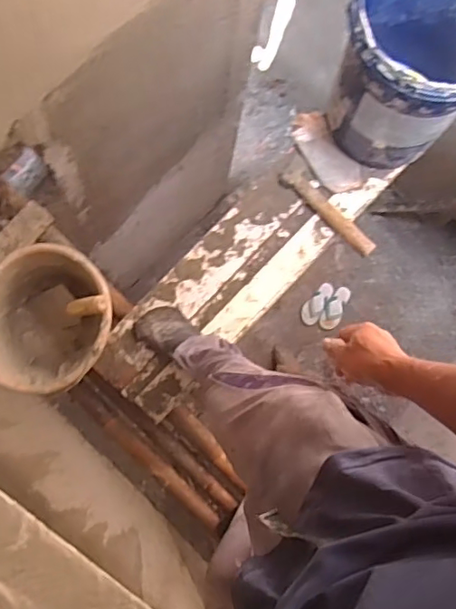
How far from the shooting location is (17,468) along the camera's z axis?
1.401m

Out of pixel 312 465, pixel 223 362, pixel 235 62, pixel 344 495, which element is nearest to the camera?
pixel 344 495

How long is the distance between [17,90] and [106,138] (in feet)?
1.192

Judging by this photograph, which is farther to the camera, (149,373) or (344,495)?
(149,373)

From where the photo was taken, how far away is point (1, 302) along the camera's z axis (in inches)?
42.97

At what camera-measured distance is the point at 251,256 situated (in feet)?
4.078

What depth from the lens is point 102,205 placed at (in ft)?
5.682

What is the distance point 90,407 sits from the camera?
3.982 feet

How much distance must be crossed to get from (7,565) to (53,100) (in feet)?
3.062

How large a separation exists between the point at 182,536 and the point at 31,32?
74.94 inches

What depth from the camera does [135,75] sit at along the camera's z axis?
1.299m

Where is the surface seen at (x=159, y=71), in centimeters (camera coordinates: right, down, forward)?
(-15.6, -53.2, 136.2)

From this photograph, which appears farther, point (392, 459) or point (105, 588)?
point (392, 459)

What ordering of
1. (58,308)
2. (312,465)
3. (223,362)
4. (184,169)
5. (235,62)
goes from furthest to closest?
(184,169) → (235,62) → (58,308) → (223,362) → (312,465)

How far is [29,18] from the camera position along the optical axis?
93.2cm

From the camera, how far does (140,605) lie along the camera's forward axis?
0.415 m

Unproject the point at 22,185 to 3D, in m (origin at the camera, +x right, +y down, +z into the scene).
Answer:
(-0.486, -0.274, 1.380)

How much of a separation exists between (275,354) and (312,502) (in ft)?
6.832

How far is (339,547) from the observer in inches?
16.38

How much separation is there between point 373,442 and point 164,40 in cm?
107.7

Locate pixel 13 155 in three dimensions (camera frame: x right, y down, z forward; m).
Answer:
(-0.434, -0.295, 1.188)

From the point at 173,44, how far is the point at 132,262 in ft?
3.419
